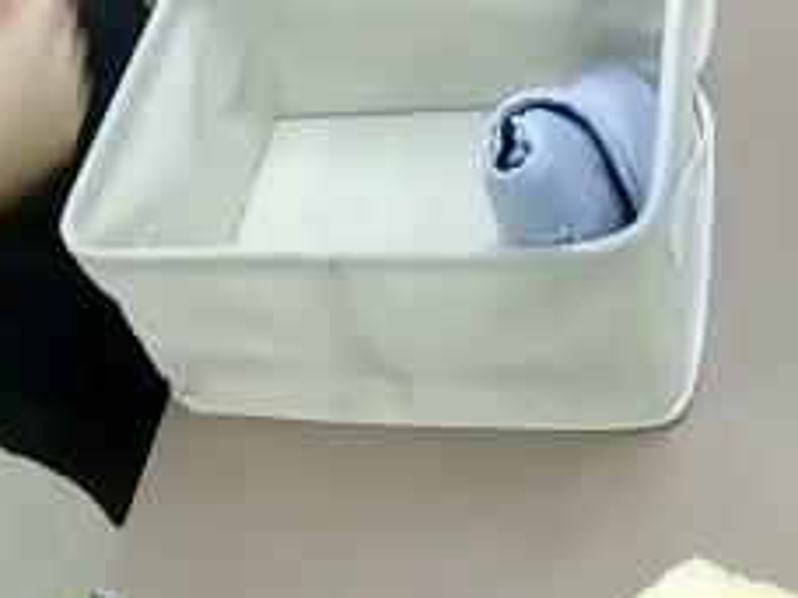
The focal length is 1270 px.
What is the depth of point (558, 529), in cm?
57.4
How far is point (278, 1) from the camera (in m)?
0.716
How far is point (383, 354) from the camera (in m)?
0.583
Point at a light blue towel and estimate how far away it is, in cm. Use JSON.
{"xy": [572, 152], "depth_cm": 48.2}
